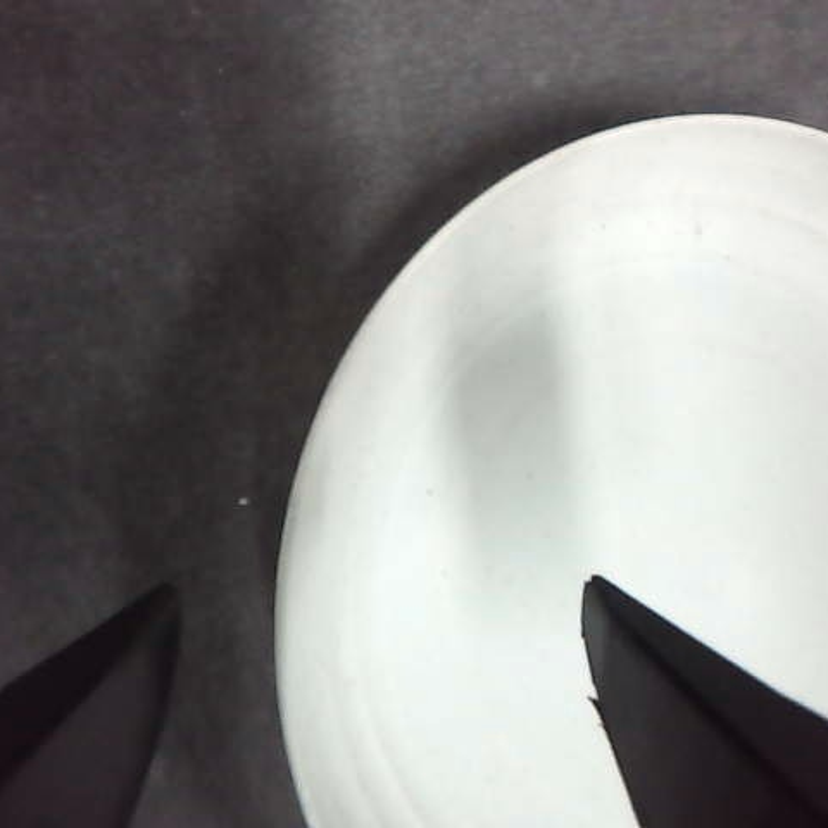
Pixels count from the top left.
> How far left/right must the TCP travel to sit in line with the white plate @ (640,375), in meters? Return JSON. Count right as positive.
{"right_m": 0.062}
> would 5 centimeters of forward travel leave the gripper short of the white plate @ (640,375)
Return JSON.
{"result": true}
